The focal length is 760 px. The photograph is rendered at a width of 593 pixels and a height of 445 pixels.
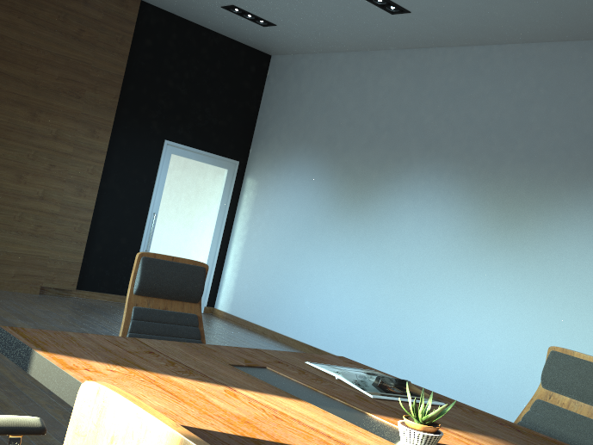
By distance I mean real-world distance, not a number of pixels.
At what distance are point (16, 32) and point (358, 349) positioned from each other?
5.12 m

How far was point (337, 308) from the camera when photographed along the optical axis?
29.1ft

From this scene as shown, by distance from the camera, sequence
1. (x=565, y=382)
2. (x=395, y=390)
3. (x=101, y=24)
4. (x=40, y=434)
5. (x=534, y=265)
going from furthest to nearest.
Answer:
(x=101, y=24) > (x=534, y=265) > (x=565, y=382) > (x=395, y=390) > (x=40, y=434)

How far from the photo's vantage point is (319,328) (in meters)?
9.03

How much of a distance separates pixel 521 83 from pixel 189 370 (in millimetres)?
5797

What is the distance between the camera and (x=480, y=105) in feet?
25.8

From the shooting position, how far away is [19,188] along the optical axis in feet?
28.3

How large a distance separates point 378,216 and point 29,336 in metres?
6.27

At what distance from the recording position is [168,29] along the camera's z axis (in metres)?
9.67

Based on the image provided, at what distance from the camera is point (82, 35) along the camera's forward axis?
8.87 metres

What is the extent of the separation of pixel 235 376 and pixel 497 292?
4999 millimetres

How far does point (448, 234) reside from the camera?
7.87 m

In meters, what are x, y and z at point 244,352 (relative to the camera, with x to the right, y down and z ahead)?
(-0.23, 0.58, 3.37)

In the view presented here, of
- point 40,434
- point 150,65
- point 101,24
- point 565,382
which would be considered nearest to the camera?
point 40,434

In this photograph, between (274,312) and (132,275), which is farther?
(274,312)

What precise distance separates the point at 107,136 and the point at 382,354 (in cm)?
416

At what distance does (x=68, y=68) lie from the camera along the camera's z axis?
28.9 feet

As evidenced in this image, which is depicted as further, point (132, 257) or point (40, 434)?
point (132, 257)

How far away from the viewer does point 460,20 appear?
7.36 metres

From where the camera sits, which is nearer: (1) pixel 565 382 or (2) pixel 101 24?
(1) pixel 565 382

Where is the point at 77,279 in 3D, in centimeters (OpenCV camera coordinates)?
(-264, 69, 921)

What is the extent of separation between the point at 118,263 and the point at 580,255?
5.59 m

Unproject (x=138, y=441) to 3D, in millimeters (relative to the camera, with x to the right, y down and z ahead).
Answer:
(-180, 251, 867)
